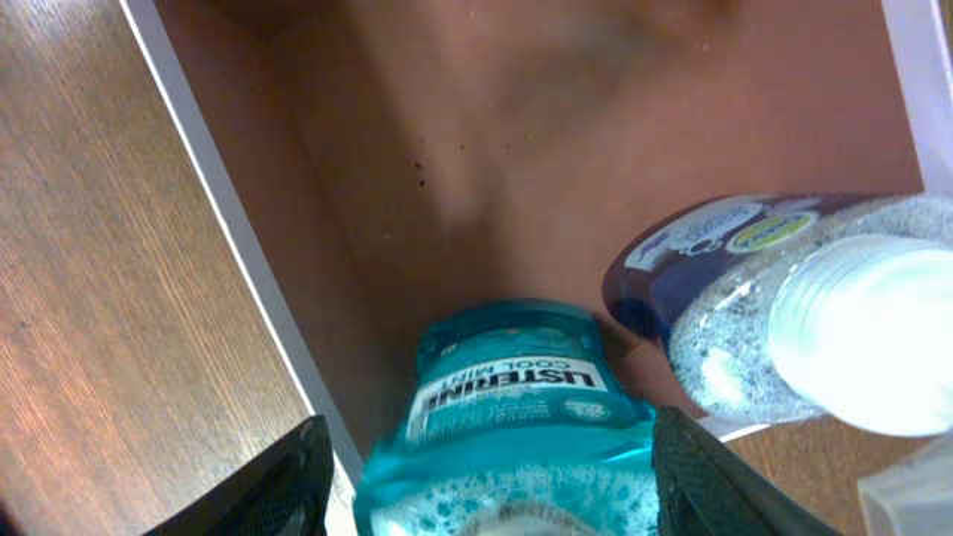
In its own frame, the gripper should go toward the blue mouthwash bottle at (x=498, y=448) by 0.2 inches to the right and 0.5 inches down.
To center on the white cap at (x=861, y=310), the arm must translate right.
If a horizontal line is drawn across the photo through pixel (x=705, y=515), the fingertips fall above it.
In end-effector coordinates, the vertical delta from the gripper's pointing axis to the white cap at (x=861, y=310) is 0.9 inches up.
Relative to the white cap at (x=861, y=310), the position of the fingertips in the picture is lower.
